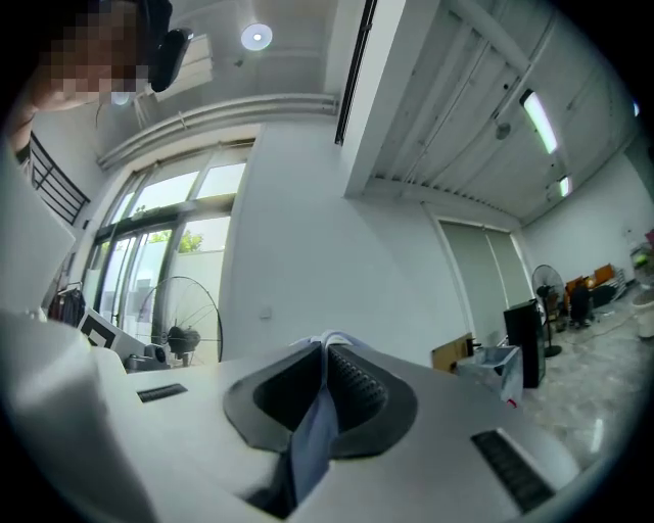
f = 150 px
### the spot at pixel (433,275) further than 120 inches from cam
No.

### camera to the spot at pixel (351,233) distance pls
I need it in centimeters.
142.4 centimeters, roughly.

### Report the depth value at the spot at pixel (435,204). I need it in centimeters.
Its depth is about 184.8 centimeters.

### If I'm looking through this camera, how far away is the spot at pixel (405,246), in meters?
About 1.477 meters.

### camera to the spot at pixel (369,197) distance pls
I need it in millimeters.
The spot at pixel (369,197) sits about 1652 millimeters away.

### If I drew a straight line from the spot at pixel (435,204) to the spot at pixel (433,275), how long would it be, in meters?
My estimate is 1.149 meters.

